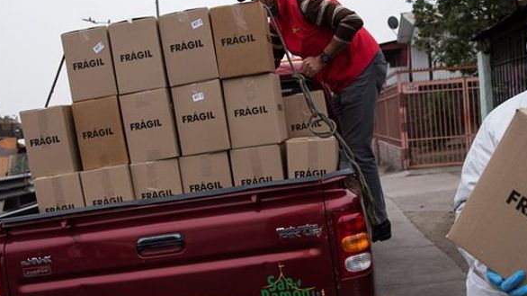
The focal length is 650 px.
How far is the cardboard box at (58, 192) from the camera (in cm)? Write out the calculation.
Endpoints: (36, 197), (82, 190)
True size ≈ 24.6 cm
Size in pixels = √((82 − 36)² + (197 − 190)²) = 47 px
Depth = focal length × true size ÷ size in pixels = 650 × 24.6 ÷ 47 = 340.2 cm
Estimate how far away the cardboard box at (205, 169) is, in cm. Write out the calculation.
Endpoints: (181, 176), (230, 168)
True size ≈ 26.6 cm
Size in pixels = √((230 − 181)² + (176 − 168)²) = 50 px
Depth = focal length × true size ÷ size in pixels = 650 × 26.6 ÷ 50 = 345.8 cm
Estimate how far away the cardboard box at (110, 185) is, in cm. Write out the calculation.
Endpoints: (82, 189), (132, 181)
True size ≈ 26.5 cm
Size in pixels = √((132 − 82)² + (189 − 181)²) = 51 px
Depth = focal length × true size ÷ size in pixels = 650 × 26.5 ÷ 51 = 337.7 cm
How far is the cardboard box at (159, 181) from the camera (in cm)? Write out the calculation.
Endpoints: (133, 183), (181, 176)
True size ≈ 25.6 cm
Size in pixels = √((181 − 133)² + (183 − 176)²) = 49 px
Depth = focal length × true size ÷ size in pixels = 650 × 25.6 ÷ 49 = 339.6 cm
